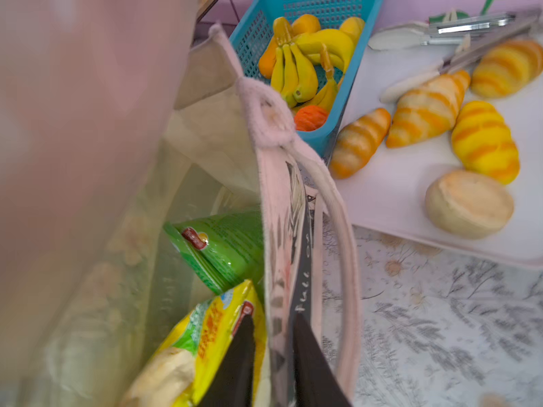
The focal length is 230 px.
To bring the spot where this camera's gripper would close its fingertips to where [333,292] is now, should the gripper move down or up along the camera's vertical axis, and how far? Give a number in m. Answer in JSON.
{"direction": "down", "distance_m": 0.061}

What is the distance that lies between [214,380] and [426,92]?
0.396 meters

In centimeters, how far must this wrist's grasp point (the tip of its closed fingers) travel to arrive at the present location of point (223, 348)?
5.3

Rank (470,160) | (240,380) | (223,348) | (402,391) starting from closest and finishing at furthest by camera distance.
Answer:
(240,380) < (223,348) < (402,391) < (470,160)

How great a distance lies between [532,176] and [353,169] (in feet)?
0.679

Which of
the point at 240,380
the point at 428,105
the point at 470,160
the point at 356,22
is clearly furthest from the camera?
the point at 356,22

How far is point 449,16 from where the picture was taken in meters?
0.371

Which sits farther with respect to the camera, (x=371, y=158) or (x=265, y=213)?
(x=371, y=158)

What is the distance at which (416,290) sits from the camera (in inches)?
10.75

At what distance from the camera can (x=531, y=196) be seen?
0.876ft

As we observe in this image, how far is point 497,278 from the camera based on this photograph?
0.828 feet

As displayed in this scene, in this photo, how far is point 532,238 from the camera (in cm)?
25.2

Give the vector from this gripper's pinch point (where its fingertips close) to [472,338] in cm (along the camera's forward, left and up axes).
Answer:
(14.4, -21.1, -8.4)

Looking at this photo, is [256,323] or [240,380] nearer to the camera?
[240,380]

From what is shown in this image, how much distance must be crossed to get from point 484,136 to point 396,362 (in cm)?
27.3

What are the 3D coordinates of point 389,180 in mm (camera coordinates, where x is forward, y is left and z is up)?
(332, -172, 31)

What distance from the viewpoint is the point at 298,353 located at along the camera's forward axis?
0.242 feet

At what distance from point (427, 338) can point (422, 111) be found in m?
0.271

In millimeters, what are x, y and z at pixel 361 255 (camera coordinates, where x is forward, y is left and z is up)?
(308, -121, -65)

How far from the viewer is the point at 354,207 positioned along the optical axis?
1.092ft

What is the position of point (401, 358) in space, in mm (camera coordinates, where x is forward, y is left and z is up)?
(253, -143, -160)

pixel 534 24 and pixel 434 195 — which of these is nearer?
pixel 434 195

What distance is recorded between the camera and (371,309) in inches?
11.02

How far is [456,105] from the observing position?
12.22 inches

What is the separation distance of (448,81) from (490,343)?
311mm

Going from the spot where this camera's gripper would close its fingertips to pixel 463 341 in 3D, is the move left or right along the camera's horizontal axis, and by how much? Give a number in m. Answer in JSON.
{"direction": "right", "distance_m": 0.203}

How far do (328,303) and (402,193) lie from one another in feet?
0.578
